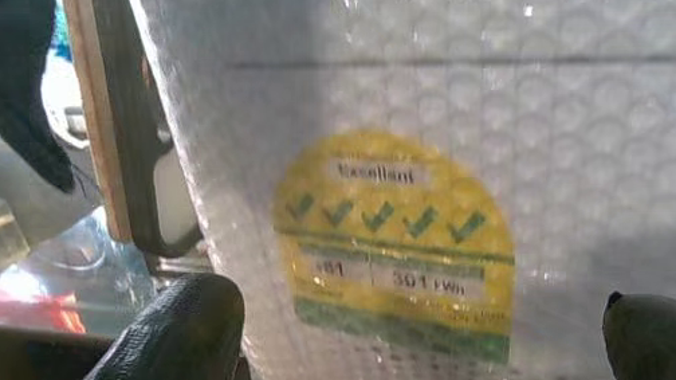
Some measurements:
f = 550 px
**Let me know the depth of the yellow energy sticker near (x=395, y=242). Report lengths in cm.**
16.5 centimetres.

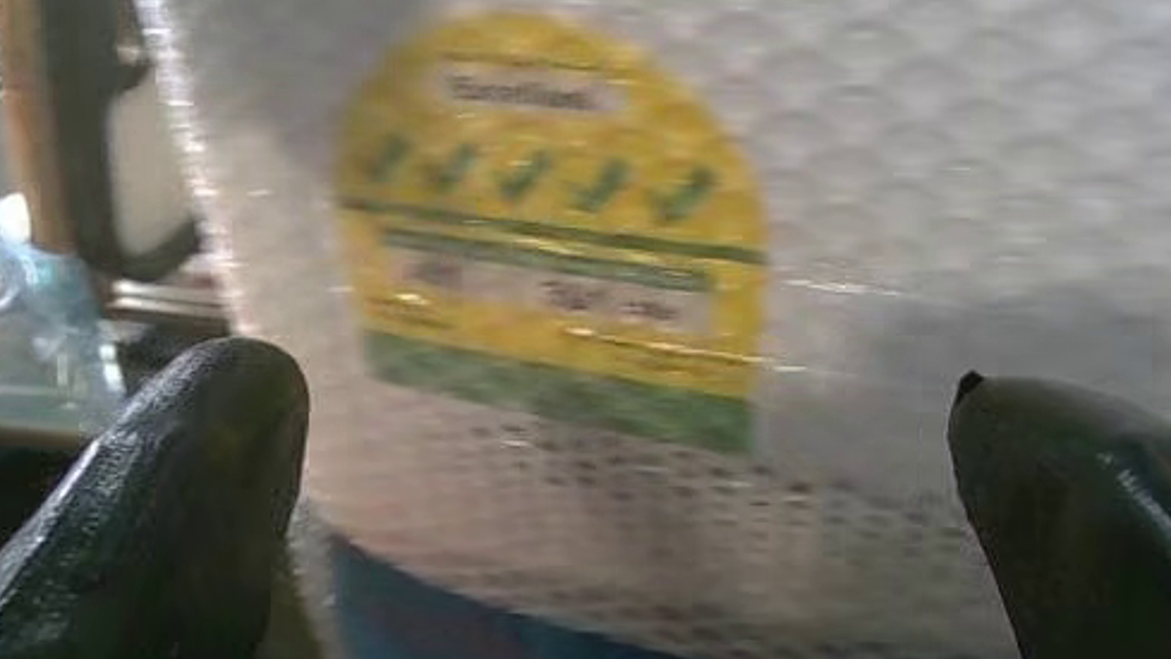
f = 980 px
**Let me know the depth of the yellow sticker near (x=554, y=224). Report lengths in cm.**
16.5 centimetres.

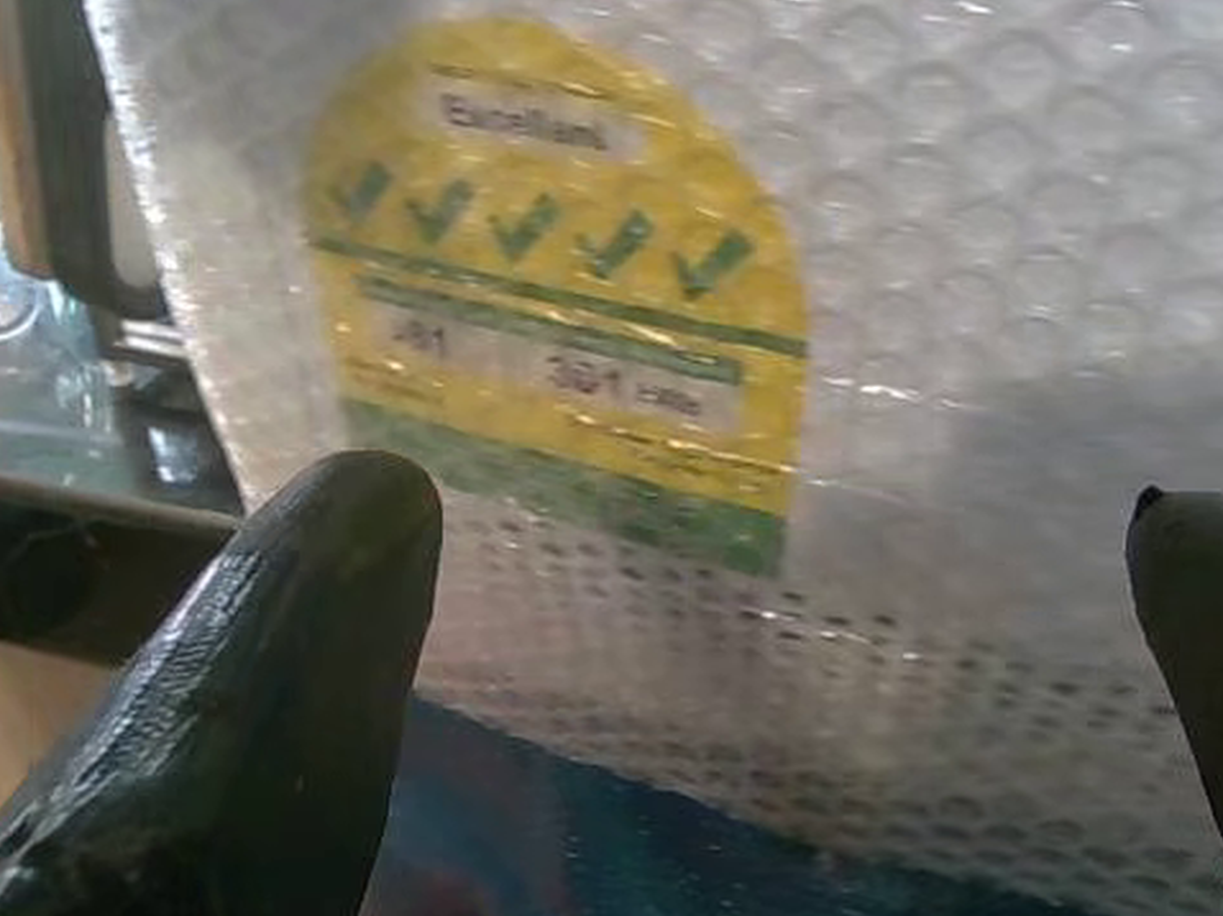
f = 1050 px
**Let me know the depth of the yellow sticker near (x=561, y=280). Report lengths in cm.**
15.2 centimetres.

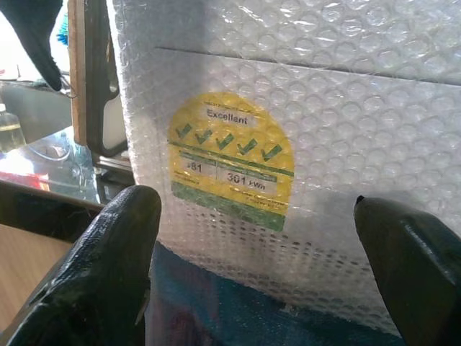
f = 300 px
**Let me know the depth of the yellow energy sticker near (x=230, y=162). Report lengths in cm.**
17.9 centimetres.

